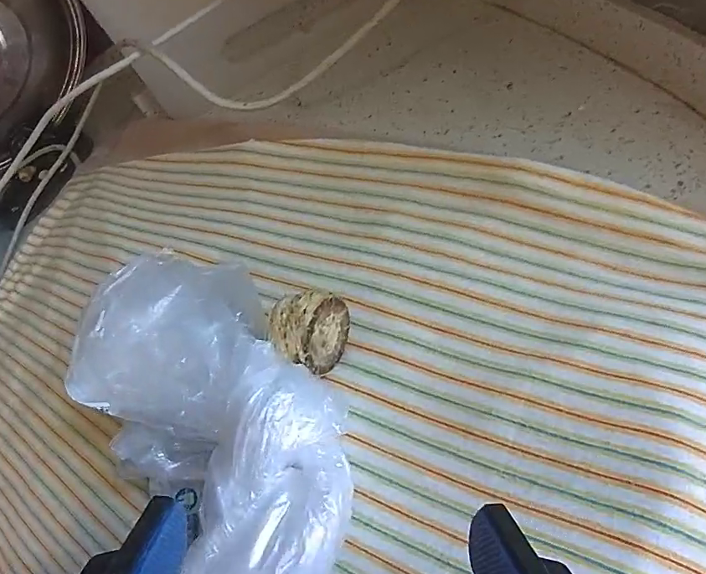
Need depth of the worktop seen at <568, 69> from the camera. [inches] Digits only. 12.2
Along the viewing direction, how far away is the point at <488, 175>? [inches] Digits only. 9.5
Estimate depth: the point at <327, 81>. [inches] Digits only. 14.9
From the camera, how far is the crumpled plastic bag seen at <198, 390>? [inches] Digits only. 7.2
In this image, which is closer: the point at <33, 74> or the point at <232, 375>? point at <232, 375>
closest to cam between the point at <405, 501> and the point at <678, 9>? point at <405, 501>
